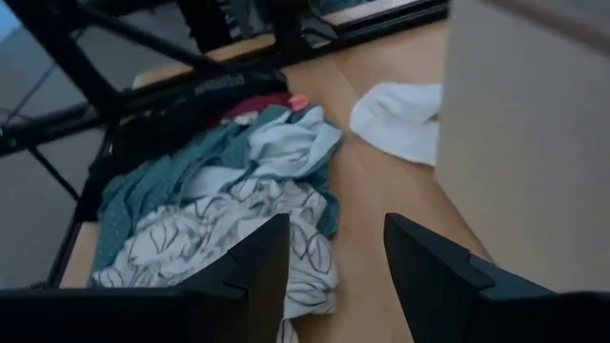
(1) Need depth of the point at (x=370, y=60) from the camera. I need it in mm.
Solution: 547
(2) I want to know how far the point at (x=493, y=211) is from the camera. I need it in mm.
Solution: 238
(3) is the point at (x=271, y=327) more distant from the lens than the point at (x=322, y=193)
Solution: No
